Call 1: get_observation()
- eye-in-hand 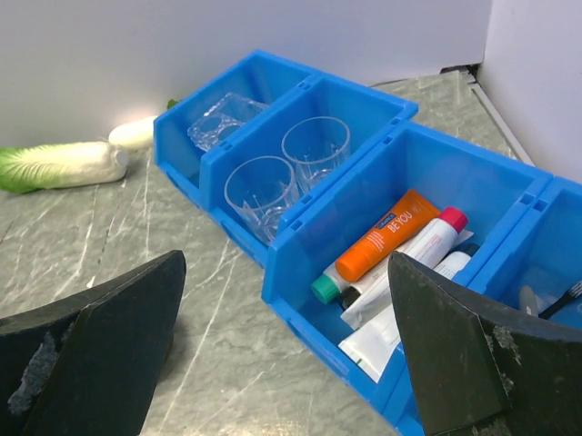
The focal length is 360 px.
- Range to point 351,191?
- Roughly 36.1 centimetres
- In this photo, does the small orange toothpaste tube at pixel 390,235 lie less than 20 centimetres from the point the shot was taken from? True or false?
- False
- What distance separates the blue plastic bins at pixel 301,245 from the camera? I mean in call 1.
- Roughly 34.7 centimetres
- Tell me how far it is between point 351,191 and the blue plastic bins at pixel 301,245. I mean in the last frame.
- Roughly 7.5 centimetres
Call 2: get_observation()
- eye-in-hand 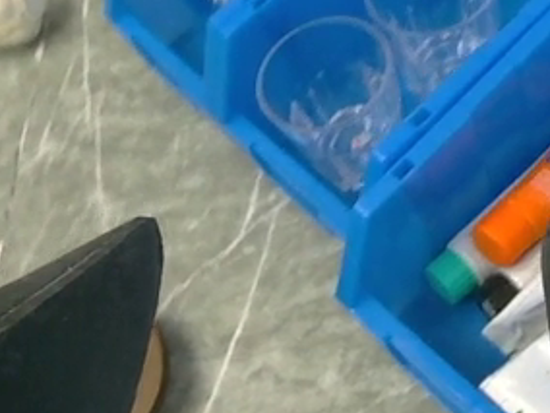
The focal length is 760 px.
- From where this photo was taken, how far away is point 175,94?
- Roughly 61.2 centimetres
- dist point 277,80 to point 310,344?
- Roughly 16.6 centimetres
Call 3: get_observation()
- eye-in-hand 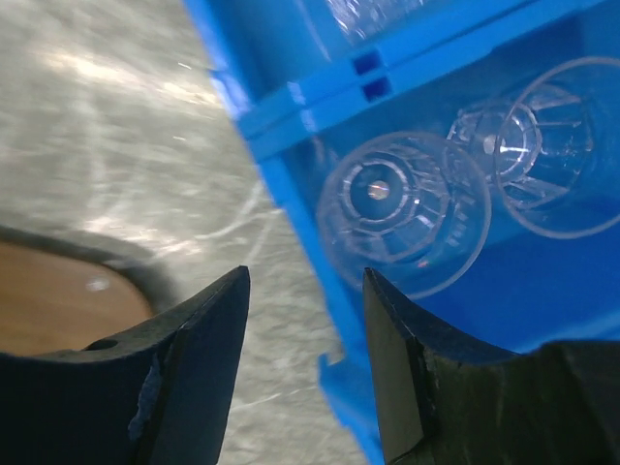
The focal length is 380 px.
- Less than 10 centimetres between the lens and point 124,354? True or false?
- True
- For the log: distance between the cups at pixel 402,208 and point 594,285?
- Roughly 12.1 centimetres
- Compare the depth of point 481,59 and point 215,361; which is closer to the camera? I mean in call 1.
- Point 215,361
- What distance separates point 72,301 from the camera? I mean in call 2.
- Roughly 11.2 centimetres
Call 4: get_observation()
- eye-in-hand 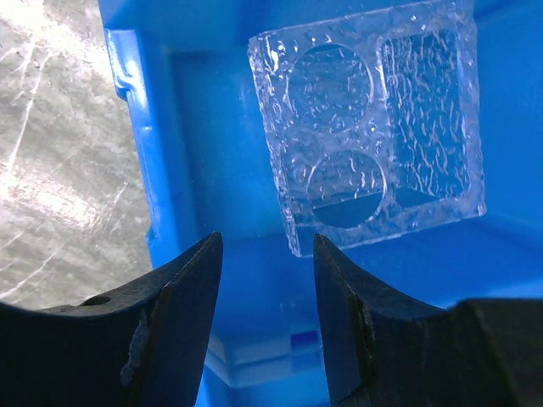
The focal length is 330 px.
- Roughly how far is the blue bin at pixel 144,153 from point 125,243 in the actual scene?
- Roughly 9.0 centimetres
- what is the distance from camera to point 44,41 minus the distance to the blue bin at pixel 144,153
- Roughly 2.9 centimetres
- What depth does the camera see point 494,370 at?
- Roughly 3.0 centimetres
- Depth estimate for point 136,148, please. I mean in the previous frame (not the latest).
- Roughly 26.2 centimetres
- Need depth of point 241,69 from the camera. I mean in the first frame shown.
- Roughly 55.9 centimetres
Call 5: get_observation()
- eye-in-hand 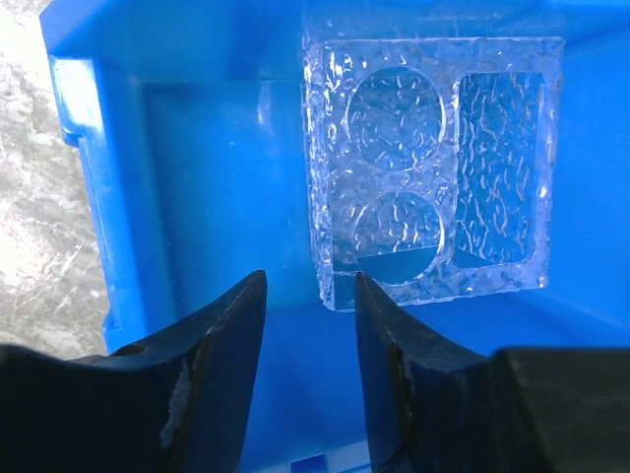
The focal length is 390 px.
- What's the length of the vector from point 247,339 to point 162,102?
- Roughly 13.4 centimetres
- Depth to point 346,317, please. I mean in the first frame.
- Roughly 34.5 centimetres
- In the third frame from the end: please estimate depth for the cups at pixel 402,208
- Roughly 27.2 centimetres
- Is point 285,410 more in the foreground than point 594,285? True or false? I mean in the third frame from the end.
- False
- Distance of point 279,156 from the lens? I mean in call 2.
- Roughly 47.8 centimetres
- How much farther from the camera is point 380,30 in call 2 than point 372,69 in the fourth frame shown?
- 32.7 centimetres
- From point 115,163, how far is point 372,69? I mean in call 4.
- Roughly 16.4 centimetres
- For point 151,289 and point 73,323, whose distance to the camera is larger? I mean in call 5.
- Point 73,323
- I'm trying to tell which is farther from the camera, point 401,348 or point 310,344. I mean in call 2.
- Point 310,344
